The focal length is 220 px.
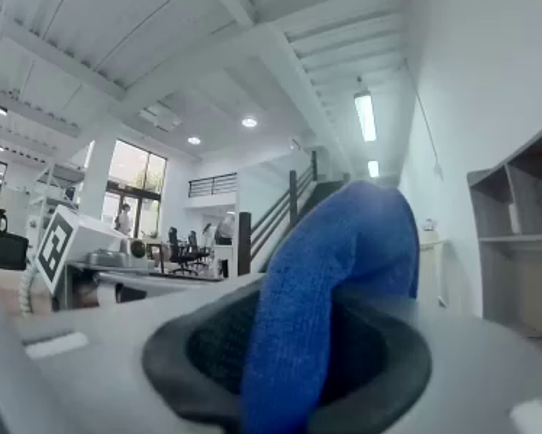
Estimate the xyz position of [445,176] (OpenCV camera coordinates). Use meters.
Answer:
(1.378, -0.264, 1.400)

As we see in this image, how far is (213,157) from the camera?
578.0 cm

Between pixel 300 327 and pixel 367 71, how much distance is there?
2.700m

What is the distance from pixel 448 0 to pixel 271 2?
132.9cm

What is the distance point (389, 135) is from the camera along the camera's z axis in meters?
3.282

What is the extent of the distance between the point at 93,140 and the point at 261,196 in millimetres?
2859

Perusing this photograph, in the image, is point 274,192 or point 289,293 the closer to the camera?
point 289,293

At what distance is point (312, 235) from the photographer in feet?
0.305

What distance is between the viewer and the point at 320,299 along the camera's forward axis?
0.266ft

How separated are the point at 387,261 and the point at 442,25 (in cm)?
149.3

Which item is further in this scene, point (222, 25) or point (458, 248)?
point (222, 25)

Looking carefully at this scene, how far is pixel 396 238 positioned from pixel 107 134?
11.660 feet

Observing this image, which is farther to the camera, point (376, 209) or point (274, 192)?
point (274, 192)

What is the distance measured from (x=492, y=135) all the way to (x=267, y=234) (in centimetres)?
370.0

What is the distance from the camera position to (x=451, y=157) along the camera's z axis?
1.193m

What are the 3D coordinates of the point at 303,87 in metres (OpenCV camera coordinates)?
(0.338, -1.387, 2.072)

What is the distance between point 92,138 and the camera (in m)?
2.401

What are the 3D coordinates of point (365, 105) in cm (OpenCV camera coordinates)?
(103.9, -119.8, 203.7)

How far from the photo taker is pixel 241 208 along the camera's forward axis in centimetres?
361.6

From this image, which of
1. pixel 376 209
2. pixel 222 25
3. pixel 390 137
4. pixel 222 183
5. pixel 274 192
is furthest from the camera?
pixel 222 183

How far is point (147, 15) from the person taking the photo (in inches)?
51.70

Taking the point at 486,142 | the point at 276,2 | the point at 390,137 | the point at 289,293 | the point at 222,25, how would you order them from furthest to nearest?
the point at 390,137
the point at 222,25
the point at 276,2
the point at 486,142
the point at 289,293

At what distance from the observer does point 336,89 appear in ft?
7.595
